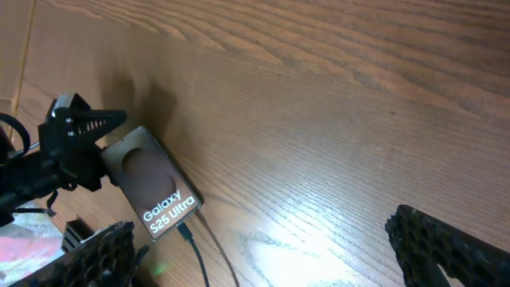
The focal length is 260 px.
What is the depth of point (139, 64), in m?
0.42
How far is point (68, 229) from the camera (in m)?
0.50
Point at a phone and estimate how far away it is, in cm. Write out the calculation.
Position in the image: (160, 191)
Edges: (123, 137), (179, 222)
Size in the image = √((179 - 123)² + (222 - 137)²) = 102 px
Actual size ≈ 15.0 cm
Distance = focal length × actual size / size in the image = 260 × 15.0 / 102 = 38.2 cm
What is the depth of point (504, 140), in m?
0.20
